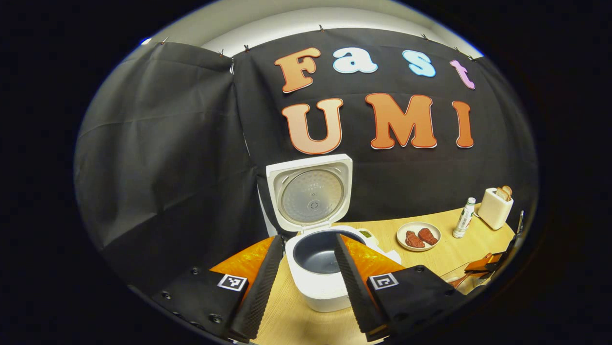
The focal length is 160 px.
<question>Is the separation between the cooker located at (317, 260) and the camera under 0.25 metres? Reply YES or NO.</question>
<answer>NO</answer>
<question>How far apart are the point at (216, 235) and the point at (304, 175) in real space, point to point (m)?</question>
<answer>0.582 metres or so.</answer>
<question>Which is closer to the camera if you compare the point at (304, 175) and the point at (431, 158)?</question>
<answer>I'd say the point at (304, 175).</answer>
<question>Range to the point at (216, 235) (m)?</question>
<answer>Looks like 0.606 metres.</answer>
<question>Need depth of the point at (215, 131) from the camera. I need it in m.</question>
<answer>About 0.679 metres.</answer>
